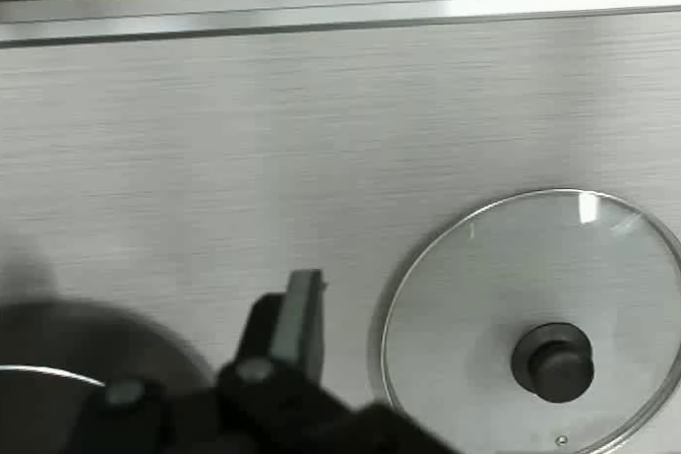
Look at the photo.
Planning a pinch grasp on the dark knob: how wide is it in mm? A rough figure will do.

57 mm

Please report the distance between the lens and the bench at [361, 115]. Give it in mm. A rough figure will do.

481 mm

